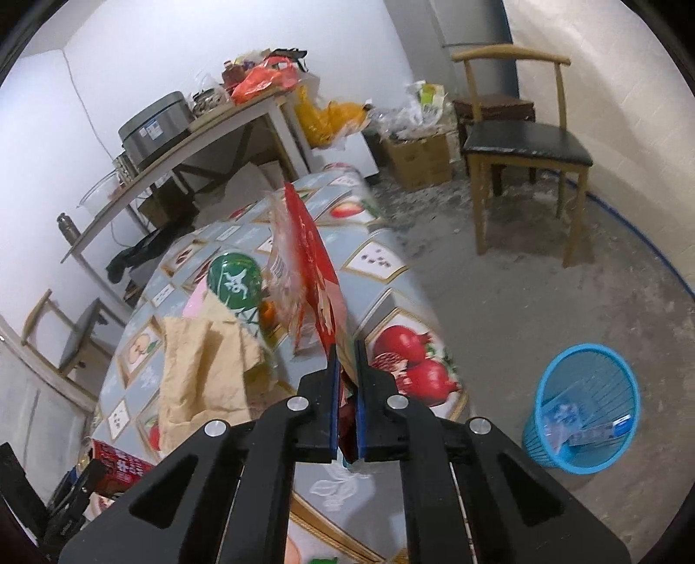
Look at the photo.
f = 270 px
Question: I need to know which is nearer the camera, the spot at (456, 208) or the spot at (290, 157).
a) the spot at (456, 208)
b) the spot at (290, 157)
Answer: b) the spot at (290, 157)

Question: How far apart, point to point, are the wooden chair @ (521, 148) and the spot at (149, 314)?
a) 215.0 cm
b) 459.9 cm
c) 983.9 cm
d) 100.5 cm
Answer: d) 100.5 cm

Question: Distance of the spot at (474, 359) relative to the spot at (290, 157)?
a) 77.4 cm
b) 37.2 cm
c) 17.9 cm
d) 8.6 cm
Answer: a) 77.4 cm

